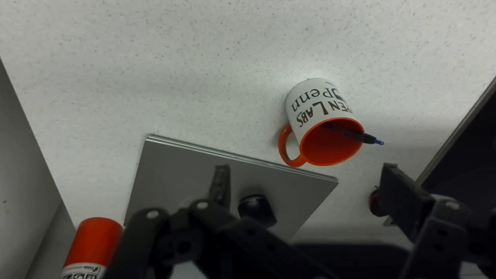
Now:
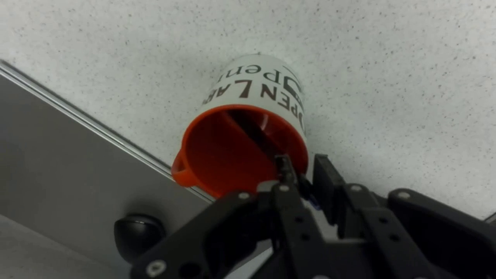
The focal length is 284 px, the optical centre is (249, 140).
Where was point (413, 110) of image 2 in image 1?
[402, 78]
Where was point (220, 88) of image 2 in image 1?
[306, 111]
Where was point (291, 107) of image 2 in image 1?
[347, 109]
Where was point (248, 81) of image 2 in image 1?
[320, 102]
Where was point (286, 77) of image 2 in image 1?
[332, 89]
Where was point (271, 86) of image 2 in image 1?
[332, 101]
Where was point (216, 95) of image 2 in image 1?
[308, 116]
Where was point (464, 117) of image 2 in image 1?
[432, 72]
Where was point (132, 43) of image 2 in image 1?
[232, 98]
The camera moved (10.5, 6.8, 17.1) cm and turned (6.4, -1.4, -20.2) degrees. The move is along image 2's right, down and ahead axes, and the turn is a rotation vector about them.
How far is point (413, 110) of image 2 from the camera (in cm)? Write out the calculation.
In image 1: (402, 78)
Lens distortion: small
With the camera's turn undone = (402, 78) rotated by (-6.4, 1.4, 20.2) degrees = (416, 167)
Parallax in y = 167 - 110 = 57 px
Pixels from centre = 167 - 140 = 27 px
Depth = (focal length * move down - pixels from centre * move ahead) / parallax = (284 * 6.8 - 27 * 17.1) / 57 = (1931.2 - 461.7) / 57 = 1469.5 / 57 = 25.8 cm
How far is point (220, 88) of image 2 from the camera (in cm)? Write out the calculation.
In image 1: (306, 111)
Lens distortion: small
With the camera's turn undone = (306, 111) rotated by (-6.4, 1.4, 20.2) degrees = (314, 165)
Parallax in x = 314 - 220 = 94 px
Pixels from centre = 314 - 249 = 65 px
Depth = (focal length * move right - pixels from centre * move ahead) / parallax = (284 * 10.5 - 65 * 17.1) / 94 = (2982 - 1111.5) / 94 = 1870.5 / 94 = 19.9 cm
